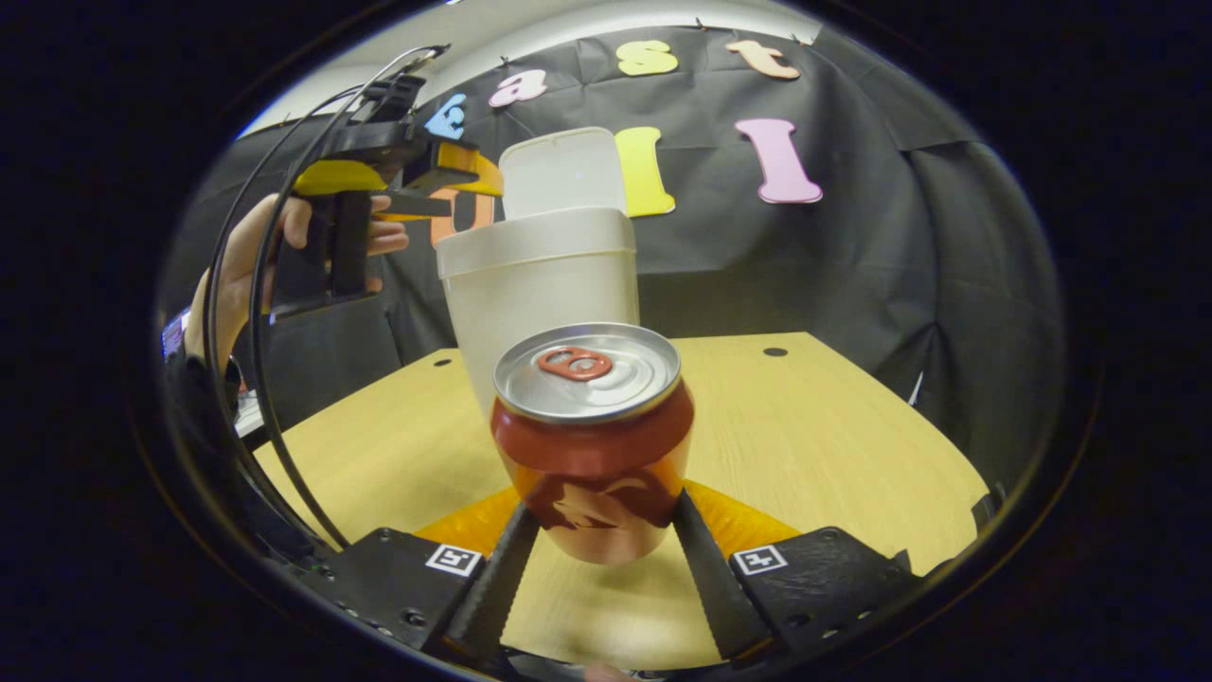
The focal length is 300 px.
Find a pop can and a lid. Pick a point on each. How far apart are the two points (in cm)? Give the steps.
Pop can: pixel (591, 422), depth ≈ 7.2 cm
Lid: pixel (587, 372), depth ≈ 8.5 cm
Difference across the image ≈ 1.3 cm
Depth difference = 8.5 − 7.2 = 1.3 cm
Total distance = √(difference across the image² + depth difference²) = √(1.3² + 1.3²) = 1.8 cm
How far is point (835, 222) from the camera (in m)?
0.504
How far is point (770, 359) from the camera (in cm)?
54.0
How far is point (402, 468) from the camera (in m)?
0.310
